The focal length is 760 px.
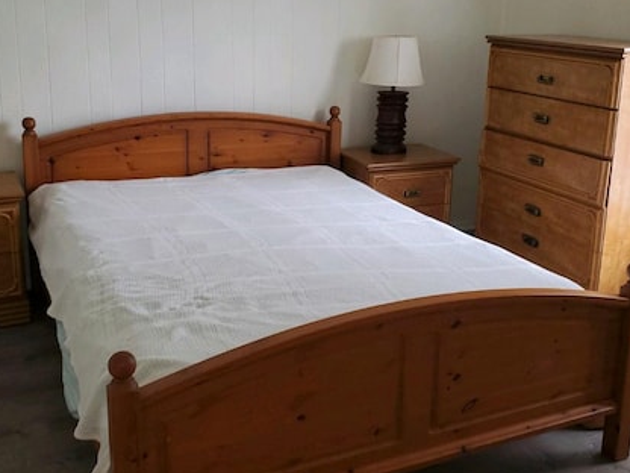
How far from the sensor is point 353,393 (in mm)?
1957

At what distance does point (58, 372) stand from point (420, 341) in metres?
1.54

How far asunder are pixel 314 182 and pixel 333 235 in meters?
0.83

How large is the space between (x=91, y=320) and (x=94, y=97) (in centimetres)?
170

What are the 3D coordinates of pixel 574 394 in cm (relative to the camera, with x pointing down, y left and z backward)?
(47, -78, -233)

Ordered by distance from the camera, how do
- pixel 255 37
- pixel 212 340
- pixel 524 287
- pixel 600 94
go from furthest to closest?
pixel 255 37 > pixel 600 94 > pixel 524 287 > pixel 212 340

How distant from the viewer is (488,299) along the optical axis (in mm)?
2039

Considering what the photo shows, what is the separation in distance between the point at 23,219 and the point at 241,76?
4.11 ft

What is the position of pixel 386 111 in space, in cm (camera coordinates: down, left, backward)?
(-66, -38, -398)

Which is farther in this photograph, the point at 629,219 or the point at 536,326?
the point at 629,219

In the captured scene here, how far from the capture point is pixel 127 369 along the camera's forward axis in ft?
5.43

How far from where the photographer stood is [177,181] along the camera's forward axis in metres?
3.51

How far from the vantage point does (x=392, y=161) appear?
3.86 m

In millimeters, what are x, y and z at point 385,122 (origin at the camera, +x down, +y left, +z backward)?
(-604, -371, -3991)

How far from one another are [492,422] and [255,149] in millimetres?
2060

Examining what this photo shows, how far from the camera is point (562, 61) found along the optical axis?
3352mm

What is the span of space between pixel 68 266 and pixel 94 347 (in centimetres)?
60

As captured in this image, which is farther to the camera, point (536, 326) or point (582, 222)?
point (582, 222)

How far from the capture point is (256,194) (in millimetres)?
3322

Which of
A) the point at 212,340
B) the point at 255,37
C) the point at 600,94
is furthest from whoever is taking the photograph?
the point at 255,37

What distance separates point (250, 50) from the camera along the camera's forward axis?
3.79 metres

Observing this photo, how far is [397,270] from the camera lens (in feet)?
7.95

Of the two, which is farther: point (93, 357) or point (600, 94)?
point (600, 94)
